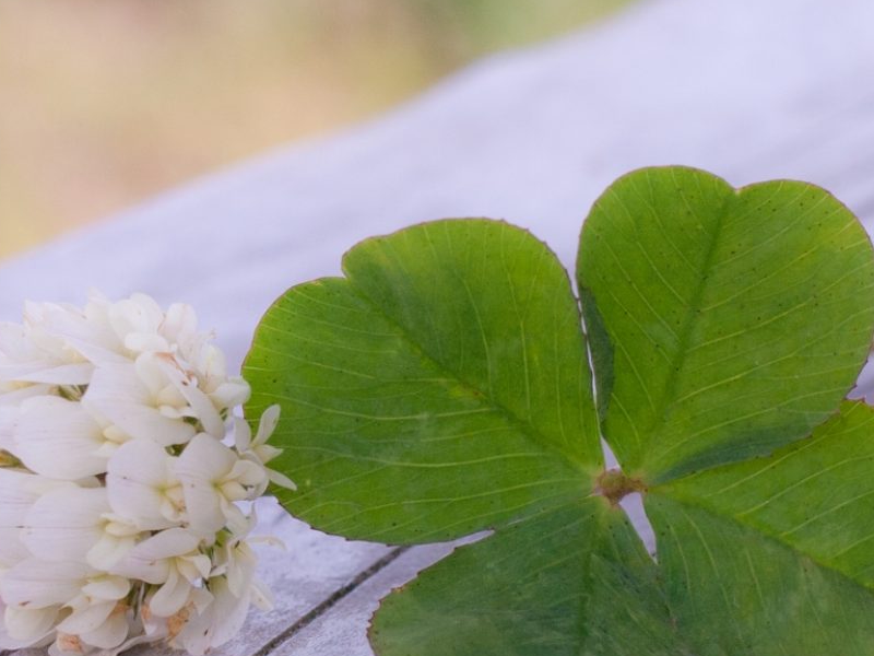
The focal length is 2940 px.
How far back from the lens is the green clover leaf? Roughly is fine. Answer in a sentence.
Its depth is about 174 mm.
